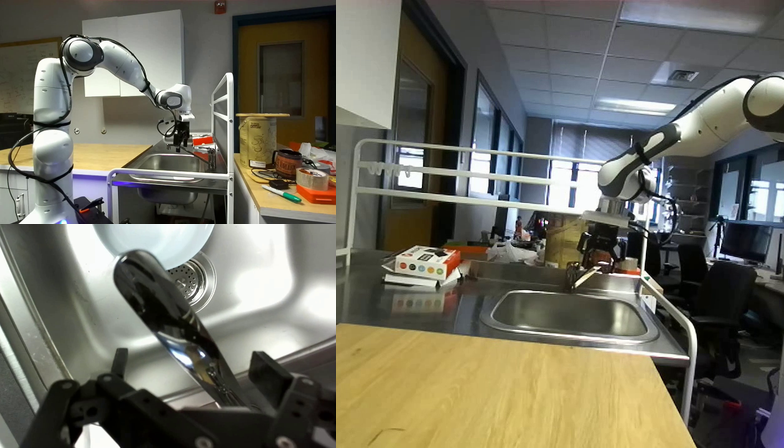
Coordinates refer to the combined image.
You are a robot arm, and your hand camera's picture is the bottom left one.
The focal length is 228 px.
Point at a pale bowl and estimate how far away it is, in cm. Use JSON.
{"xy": [155, 239], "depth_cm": 38.6}
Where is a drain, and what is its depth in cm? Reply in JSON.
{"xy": [188, 281], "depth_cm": 41.9}
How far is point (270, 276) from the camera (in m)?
0.429
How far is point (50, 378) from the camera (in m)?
0.278
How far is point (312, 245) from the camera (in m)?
0.402
